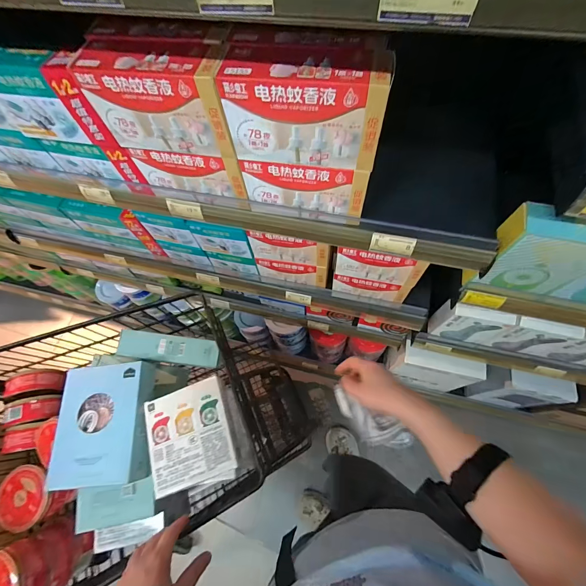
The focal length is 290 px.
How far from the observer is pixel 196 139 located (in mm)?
387

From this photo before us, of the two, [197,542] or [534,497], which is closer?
[534,497]

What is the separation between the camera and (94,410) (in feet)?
1.603

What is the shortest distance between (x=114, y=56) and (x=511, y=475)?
0.627m

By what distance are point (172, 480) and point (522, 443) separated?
5.448 ft

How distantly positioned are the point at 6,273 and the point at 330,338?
1.755 m

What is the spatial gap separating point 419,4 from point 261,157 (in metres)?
0.229

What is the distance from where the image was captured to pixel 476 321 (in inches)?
26.05

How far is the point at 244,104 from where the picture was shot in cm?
32.8

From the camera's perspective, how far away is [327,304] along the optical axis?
32.76 inches

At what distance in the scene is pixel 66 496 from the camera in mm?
574

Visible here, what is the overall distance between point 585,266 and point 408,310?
0.317 m

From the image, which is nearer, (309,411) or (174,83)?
(174,83)

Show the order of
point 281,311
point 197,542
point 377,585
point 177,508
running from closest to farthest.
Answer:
point 377,585
point 177,508
point 281,311
point 197,542

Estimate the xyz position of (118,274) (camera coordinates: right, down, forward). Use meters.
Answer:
(-0.650, -0.069, 1.101)

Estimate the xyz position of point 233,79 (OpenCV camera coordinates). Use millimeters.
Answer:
(-63, -226, 312)

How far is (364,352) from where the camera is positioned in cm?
108.3

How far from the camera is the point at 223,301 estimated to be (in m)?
1.000

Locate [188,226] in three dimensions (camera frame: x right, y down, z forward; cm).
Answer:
(-21.3, -13.5, 59.9)

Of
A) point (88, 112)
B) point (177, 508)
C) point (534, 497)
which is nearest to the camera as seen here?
point (534, 497)

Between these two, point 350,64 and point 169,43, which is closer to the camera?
point 350,64

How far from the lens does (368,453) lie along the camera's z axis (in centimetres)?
124.3

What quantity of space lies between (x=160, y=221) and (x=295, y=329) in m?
0.533
